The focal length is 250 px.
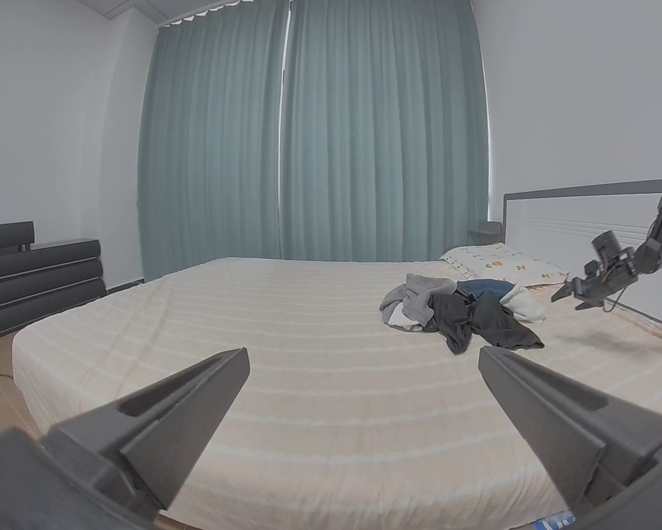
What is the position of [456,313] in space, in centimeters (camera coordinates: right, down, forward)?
(35.5, 14.9, 66.7)

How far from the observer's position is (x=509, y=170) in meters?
1.331

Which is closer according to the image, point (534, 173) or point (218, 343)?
point (218, 343)

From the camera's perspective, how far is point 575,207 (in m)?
0.755

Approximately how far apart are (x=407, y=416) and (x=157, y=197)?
2743 mm

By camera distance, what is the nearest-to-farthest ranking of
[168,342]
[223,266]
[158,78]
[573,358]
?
1. [573,358]
2. [168,342]
3. [223,266]
4. [158,78]

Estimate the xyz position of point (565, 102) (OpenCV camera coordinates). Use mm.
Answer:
(1066, -718, 691)

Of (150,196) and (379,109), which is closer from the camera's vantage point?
(379,109)

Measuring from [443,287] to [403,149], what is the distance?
140.3 centimetres

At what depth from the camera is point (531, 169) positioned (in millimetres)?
1078

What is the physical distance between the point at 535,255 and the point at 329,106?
5.899 feet

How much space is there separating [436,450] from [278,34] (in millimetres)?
2743

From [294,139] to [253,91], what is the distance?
1.987ft

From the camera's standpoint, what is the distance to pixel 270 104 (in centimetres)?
182.4

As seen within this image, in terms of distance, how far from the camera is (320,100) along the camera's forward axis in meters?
1.755

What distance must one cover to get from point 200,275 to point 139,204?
67.46 inches

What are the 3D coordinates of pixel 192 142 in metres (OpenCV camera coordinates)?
(-1.318, -1.089, 2.018)

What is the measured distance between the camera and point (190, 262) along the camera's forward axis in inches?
89.57

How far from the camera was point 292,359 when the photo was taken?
0.592 meters

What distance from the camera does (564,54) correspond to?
59.0 cm

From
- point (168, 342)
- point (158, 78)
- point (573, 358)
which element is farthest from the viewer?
point (158, 78)

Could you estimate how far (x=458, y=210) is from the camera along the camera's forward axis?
180.9 centimetres

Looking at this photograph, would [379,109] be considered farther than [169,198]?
No
